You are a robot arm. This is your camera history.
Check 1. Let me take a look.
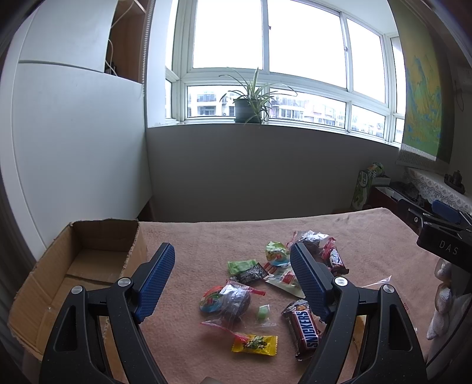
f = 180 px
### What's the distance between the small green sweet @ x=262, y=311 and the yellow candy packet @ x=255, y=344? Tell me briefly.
Roughly 47 millimetres.

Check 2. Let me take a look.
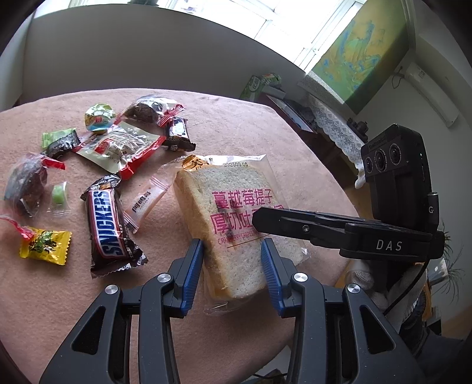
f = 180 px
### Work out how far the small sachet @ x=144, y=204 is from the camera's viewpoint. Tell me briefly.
Maybe 129 millimetres.

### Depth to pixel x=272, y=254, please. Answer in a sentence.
Its depth is about 99 millimetres.

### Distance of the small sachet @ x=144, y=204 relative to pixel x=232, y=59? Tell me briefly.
Around 867 millimetres, point to point.

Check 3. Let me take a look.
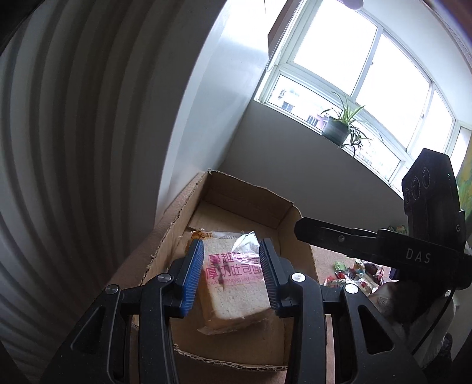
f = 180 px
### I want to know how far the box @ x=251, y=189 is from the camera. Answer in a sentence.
That's 308 millimetres.

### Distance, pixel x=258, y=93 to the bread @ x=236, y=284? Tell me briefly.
Just about 799 millimetres.

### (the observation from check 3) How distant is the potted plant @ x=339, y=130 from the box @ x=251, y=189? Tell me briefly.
Roughly 743 millimetres in a straight line.

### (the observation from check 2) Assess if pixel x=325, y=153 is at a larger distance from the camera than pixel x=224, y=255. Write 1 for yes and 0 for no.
1

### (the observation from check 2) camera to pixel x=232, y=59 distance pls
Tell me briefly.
Approximately 688 millimetres.

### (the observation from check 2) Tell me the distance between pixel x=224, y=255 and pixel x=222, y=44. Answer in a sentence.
They're about 858 millimetres apart.

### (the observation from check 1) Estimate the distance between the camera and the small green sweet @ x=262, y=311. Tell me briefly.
About 188 millimetres.

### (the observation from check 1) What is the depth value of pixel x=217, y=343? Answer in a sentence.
Pixel x=217, y=343 sits about 155 millimetres away.

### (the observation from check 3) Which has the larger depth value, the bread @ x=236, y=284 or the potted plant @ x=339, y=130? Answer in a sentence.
I think the potted plant.

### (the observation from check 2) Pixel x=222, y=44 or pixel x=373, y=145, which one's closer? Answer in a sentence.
Pixel x=373, y=145 is closest.

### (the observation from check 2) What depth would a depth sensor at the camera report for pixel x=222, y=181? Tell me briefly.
About 136 millimetres.

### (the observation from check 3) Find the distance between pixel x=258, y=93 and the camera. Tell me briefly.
Around 729 millimetres.

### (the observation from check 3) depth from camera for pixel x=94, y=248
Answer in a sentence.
It's about 279 millimetres away.

